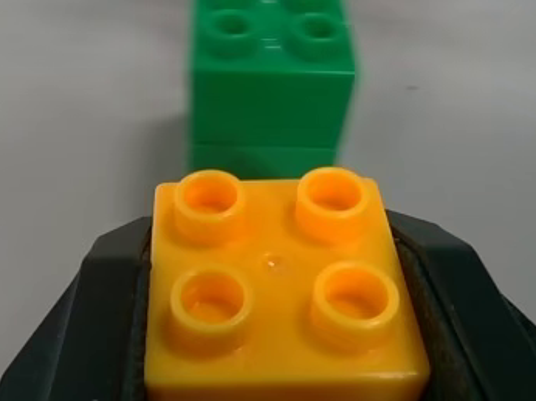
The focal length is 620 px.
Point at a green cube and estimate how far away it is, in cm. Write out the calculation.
Location: (273, 50)
Edges: (192, 56), (353, 59)
Span in pixels = sqrt((353 - 192)^2 + (59 - 56)^2) = 161 px
Actual span: about 2.9 cm
Distance = focal length * actual span / span in pixels = 620 * 2.9 / 161 = 11.2 cm
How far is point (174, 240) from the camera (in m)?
0.082
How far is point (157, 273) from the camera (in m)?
0.077
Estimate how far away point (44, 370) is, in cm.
6.4
